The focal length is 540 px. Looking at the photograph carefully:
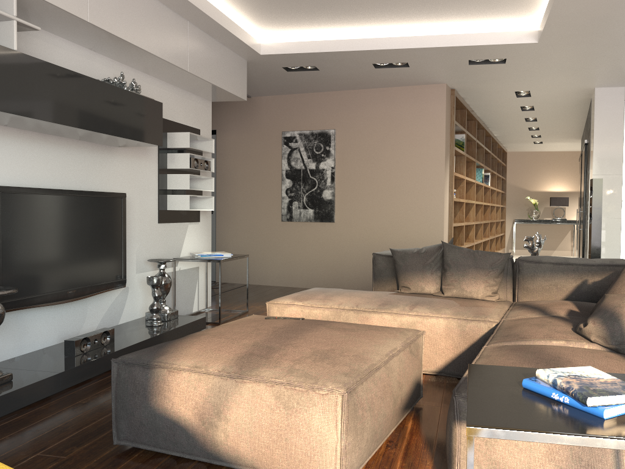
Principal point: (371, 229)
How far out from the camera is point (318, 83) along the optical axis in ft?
20.9

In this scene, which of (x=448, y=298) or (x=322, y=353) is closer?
(x=322, y=353)

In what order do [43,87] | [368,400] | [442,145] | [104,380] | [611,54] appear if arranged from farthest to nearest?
[442,145] > [611,54] > [104,380] > [43,87] > [368,400]

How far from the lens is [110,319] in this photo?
401cm

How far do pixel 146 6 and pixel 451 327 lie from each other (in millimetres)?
3003

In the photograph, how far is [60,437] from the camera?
7.63 feet

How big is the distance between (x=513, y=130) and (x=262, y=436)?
28.5 feet

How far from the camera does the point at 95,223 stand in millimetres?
3630

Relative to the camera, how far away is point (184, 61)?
423 centimetres

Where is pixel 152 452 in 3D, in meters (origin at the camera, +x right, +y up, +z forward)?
(-0.90, -0.91, 2.19)

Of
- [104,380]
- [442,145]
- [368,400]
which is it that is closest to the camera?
[368,400]

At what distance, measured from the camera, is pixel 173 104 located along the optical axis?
15.7 feet

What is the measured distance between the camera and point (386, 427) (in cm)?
222

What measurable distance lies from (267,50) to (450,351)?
11.5 feet

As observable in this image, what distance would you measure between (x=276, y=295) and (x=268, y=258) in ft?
3.03

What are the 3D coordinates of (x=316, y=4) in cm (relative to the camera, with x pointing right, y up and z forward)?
(-45, 184, 441)

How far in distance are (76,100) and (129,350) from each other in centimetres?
157

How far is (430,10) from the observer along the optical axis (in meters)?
4.51

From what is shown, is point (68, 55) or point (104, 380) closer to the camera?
point (104, 380)

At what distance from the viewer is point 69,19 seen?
3151mm

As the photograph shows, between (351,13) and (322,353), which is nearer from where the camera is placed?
(322,353)

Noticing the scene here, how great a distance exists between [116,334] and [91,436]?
5.03 feet

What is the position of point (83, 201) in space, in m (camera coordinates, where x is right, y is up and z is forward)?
(-1.88, 0.18, 3.52)
